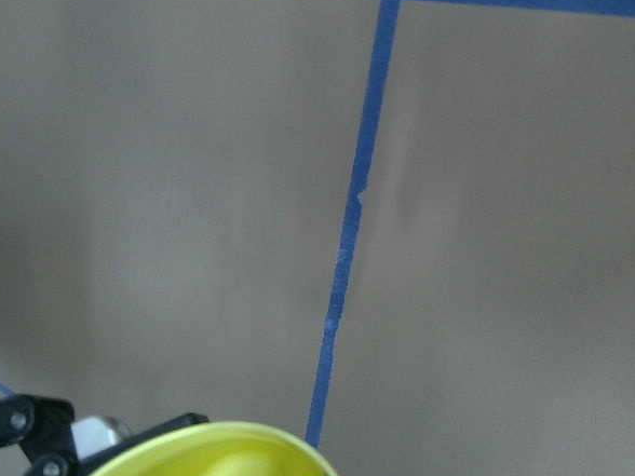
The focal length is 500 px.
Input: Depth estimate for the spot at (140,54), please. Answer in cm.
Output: It's 32.1 cm away.
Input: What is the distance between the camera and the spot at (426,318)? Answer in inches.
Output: I'd say 10.8 in.
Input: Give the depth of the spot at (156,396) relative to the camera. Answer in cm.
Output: Approximately 39.9 cm.
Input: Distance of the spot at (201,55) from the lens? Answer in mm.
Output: About 300 mm from the camera.
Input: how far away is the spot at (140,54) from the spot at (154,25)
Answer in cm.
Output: ~2.2 cm
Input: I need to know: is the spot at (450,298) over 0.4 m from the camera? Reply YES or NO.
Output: NO
